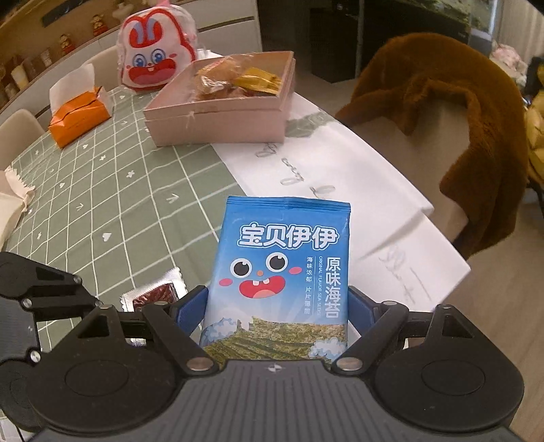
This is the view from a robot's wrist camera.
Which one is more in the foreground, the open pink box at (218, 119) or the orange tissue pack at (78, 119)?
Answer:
The open pink box, I think.
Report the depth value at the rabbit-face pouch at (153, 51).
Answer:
Estimated at 408mm.
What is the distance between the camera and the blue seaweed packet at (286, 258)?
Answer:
Roughly 136mm from the viewpoint.
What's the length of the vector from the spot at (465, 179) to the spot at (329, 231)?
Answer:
About 395mm, straight-line.
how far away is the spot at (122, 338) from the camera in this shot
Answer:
Estimated at 60mm.
